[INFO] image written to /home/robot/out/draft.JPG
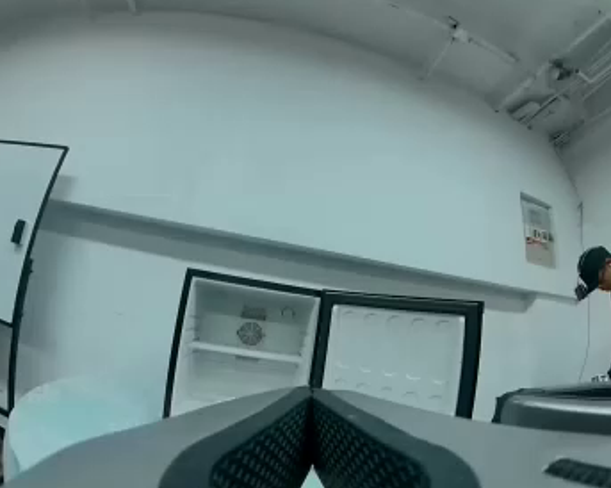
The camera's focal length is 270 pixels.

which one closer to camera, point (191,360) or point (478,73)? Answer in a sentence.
For point (191,360) versus point (478,73), closer to the camera is point (191,360).
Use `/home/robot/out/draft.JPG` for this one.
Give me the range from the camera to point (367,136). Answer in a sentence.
As far as I can tell, point (367,136) is 5.1 ft from the camera.
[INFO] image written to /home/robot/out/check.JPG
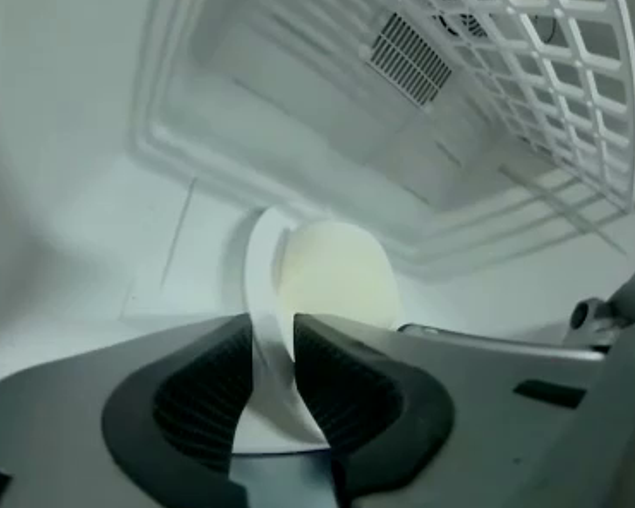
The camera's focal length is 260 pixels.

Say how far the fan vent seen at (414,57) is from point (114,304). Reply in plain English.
Straight-line distance, the fan vent seen at (414,57) to point (114,304): 0.9 ft.
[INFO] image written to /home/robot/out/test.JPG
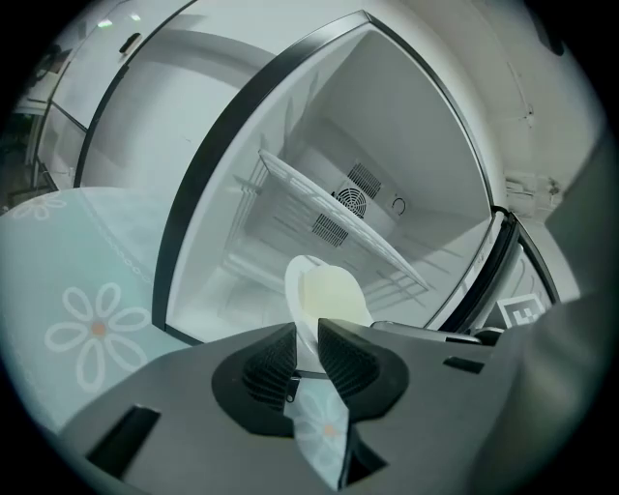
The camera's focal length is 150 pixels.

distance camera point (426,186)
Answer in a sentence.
As far as I can tell, point (426,186) is 0.8 ft from the camera.
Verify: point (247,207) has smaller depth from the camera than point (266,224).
yep
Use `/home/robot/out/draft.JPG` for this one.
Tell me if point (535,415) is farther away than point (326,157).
nope
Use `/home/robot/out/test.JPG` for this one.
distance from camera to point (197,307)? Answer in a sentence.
Point (197,307) lies at roughly 0.6 ft from the camera.
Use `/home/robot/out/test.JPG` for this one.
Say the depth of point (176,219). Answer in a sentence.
Relative to the camera, point (176,219) sits at a depth of 0.3 ft.
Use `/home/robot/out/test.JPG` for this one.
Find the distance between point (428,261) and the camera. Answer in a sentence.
Point (428,261) lies at roughly 0.9 ft from the camera.
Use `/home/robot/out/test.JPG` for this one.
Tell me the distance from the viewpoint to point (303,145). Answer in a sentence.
From where the picture was taken, point (303,145) is about 0.9 ft away.
